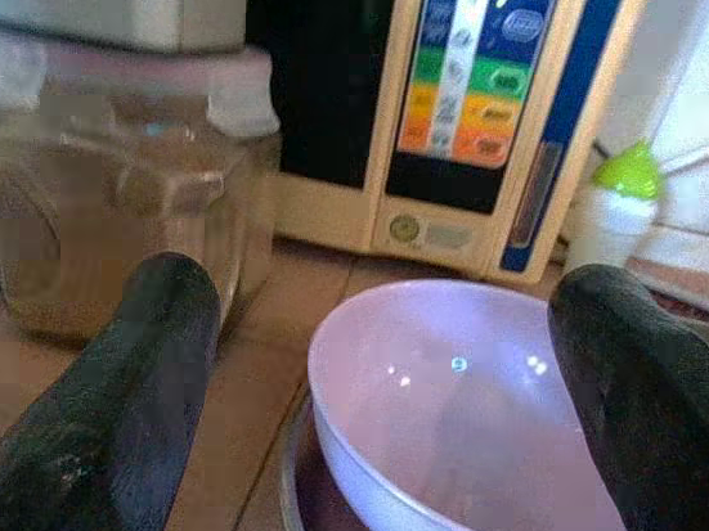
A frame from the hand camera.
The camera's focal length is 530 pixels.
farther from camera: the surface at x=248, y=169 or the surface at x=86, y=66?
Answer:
The surface at x=248, y=169.
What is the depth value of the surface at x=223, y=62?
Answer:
224 millimeters.
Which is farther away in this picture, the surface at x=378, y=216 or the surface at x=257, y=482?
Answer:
The surface at x=378, y=216.
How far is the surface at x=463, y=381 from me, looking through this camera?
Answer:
235 millimeters.
